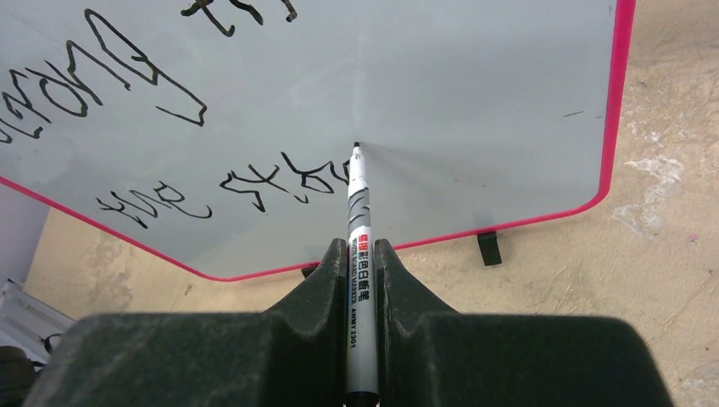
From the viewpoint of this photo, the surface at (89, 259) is 50.2 cm away.
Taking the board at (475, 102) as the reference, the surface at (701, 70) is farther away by 8.3 cm.
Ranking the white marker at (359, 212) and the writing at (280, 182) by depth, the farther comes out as the writing.
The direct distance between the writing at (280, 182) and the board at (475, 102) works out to 12.5 cm.
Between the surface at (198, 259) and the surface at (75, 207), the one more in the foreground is the surface at (75, 207).
